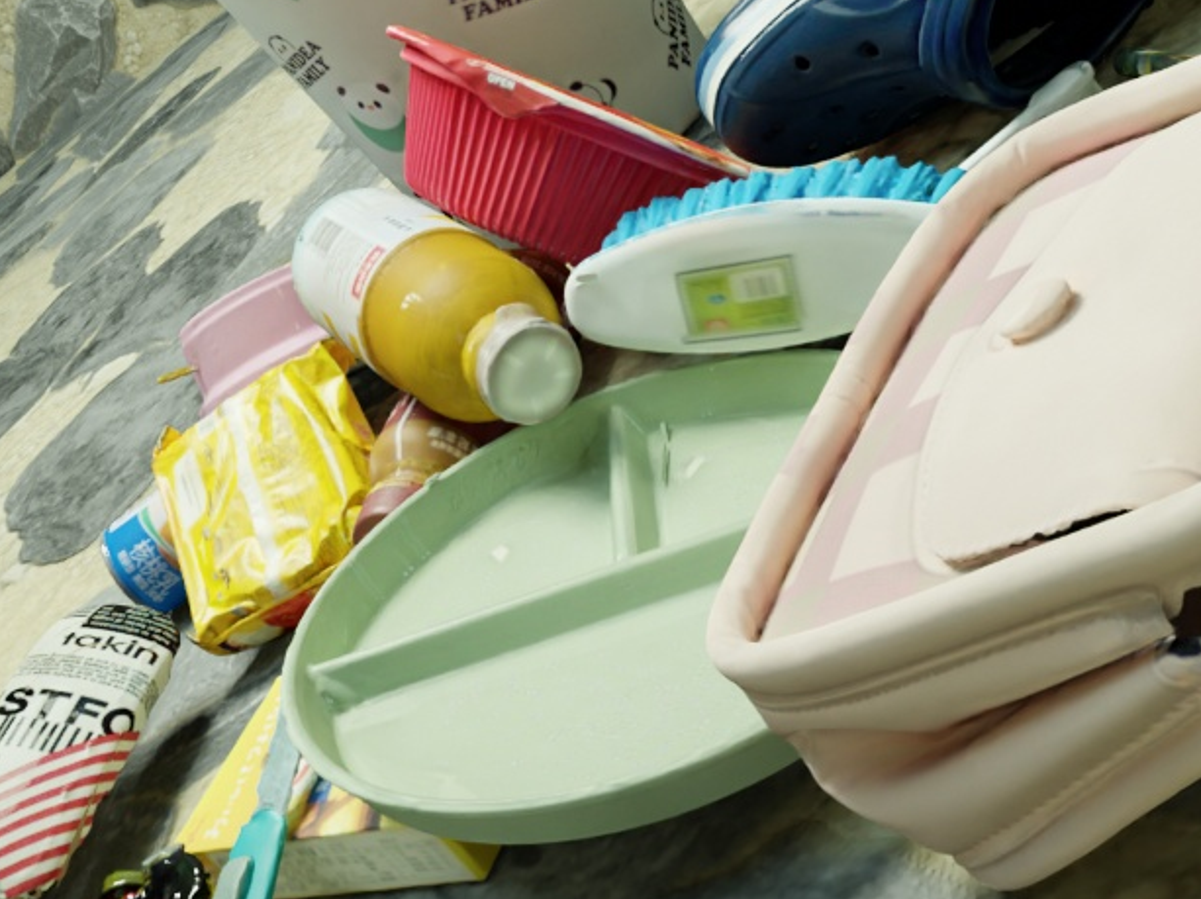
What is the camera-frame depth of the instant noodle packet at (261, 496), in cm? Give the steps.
Edges: (168, 538), (373, 433)
True span parallel to the image plane ≈ 10.2 cm
Span in the image = √((373 - 168)² + (538 - 433)²) = 230 px
Focal length ≈ 1800 px
Depth = focal length × true span / span in the image = 1800 × 10.2 / 230 = 79.8 cm
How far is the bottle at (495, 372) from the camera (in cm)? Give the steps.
Edges: (532, 264), (356, 541)
True span parallel to the image plane ≈ 13.9 cm
Span in the image = √((532 - 356)² + (541 - 264)²) = 328 px
Depth = focal length × true span / span in the image = 1800 × 13.9 / 328 = 76.3 cm
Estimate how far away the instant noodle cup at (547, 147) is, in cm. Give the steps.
Edges: (385, 30), (750, 173)
True span parallel to the image plane ≈ 16.9 cm
Span in the image = √((750 - 385)² + (173 - 30)²) = 392 px
Depth = focal length × true span / span in the image = 1800 × 16.9 / 392 = 77.6 cm
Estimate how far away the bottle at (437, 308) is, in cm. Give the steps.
Edges: (307, 220), (572, 400)
True span parallel to the image plane ≈ 12.5 cm
Span in the image = √((572 - 307)² + (400 - 220)²) = 320 px
Depth = focal length × true span / span in the image = 1800 × 12.5 / 320 = 70.3 cm
